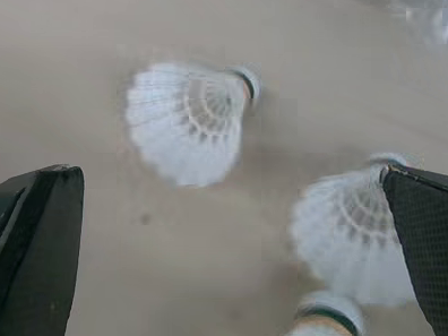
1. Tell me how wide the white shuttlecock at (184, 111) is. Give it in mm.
60 mm
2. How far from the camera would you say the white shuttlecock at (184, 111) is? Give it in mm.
236 mm
